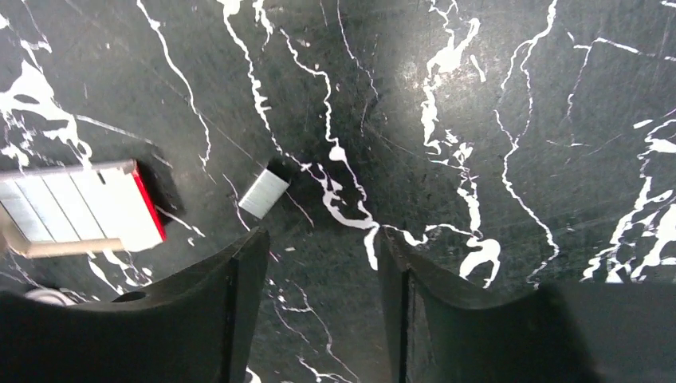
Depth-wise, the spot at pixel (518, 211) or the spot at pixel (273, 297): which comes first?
The spot at pixel (518, 211).

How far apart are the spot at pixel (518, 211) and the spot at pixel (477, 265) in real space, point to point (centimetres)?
3.6 cm.

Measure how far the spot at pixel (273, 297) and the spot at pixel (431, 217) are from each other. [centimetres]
9.7 cm.

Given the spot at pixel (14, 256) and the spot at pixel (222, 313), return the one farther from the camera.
The spot at pixel (14, 256).

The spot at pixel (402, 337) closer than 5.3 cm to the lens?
No.

